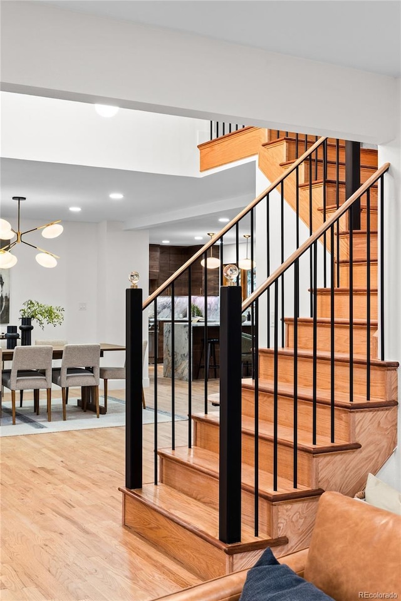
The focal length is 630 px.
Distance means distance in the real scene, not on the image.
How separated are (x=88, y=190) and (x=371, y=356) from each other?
14.6ft

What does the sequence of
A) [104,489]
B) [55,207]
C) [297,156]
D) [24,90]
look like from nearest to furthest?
[24,90], [104,489], [297,156], [55,207]

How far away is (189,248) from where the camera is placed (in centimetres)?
1398

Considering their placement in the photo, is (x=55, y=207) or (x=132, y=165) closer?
(x=132, y=165)

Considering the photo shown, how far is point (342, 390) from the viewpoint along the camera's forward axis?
3.70 meters

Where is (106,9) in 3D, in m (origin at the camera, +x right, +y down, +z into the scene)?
(-0.39, -1.22, 2.64)

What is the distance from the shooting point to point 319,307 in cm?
459

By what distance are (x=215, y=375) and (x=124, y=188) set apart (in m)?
4.87

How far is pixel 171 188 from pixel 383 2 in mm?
4653

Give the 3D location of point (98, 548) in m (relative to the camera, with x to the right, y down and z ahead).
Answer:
(-0.54, 1.32, 3.36)

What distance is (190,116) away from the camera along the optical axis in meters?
3.06

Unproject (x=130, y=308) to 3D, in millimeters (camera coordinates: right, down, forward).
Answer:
(-414, 46, 3723)

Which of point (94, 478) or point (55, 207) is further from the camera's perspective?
point (55, 207)

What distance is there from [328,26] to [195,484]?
243 cm

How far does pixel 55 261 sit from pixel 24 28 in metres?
4.98

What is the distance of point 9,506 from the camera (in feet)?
13.5

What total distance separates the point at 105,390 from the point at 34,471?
266 centimetres

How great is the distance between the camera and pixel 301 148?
5473 mm

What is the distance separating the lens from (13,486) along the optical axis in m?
4.54

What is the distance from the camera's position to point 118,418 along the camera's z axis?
285 inches

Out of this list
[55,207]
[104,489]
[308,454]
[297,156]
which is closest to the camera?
[308,454]

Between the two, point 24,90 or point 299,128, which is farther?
point 299,128

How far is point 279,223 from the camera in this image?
5270 millimetres
